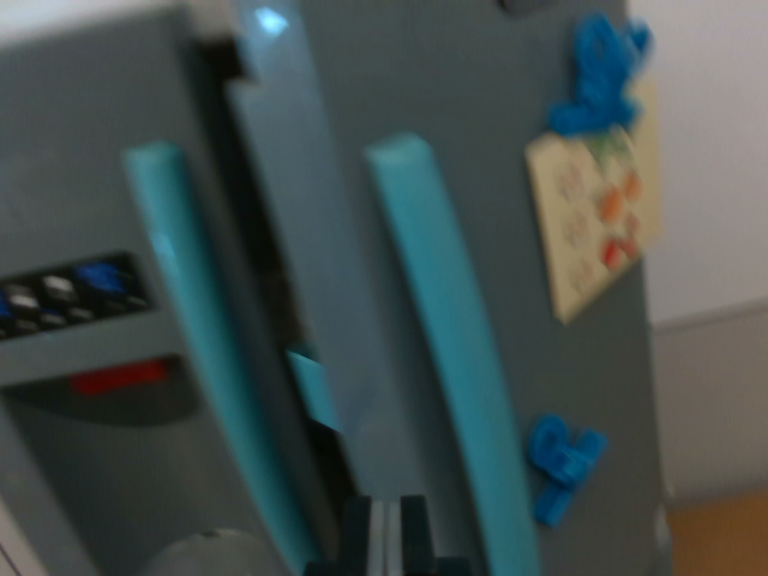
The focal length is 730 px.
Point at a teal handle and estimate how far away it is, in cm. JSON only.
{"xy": [156, 167], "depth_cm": 28.2}
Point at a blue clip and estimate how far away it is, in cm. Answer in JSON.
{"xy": [567, 462], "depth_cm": 29.8}
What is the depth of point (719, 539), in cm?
56.3
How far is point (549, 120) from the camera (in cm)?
27.3
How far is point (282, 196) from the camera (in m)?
0.23
